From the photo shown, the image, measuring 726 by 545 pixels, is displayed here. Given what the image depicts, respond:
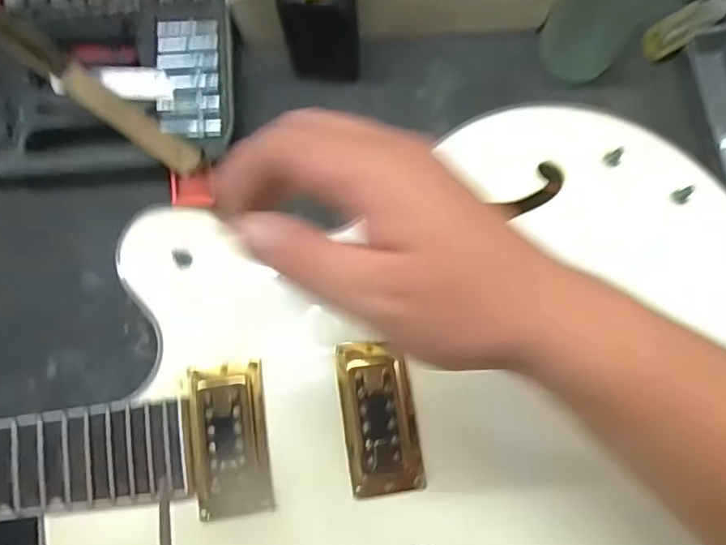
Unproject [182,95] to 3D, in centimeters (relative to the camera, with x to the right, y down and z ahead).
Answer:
(-14.8, -14.5, 47.1)

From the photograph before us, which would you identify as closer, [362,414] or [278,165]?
[278,165]

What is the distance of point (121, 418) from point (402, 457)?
167mm

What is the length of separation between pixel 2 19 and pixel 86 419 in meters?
0.359

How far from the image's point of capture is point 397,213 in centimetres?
19.0

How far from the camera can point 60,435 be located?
0.316 metres

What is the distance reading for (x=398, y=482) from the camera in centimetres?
30.2

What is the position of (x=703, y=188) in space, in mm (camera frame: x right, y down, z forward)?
(243, -59, 357)

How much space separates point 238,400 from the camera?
31.7 cm

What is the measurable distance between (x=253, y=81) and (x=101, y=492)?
342mm

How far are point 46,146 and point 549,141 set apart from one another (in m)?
0.398

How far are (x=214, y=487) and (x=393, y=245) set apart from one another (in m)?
0.207

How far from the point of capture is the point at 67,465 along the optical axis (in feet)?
1.018

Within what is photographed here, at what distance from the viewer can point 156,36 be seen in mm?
485

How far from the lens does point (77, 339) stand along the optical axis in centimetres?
46.1

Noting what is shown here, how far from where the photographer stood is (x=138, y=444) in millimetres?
309

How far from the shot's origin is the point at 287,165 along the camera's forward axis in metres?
0.200

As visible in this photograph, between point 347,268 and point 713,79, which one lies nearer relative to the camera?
point 347,268

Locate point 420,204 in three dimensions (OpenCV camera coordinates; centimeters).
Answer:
(2.2, -2.5, 19.6)

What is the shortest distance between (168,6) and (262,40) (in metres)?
0.085

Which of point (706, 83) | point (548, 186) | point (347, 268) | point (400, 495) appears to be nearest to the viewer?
point (347, 268)

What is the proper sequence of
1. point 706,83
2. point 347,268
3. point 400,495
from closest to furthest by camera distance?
point 347,268 → point 400,495 → point 706,83
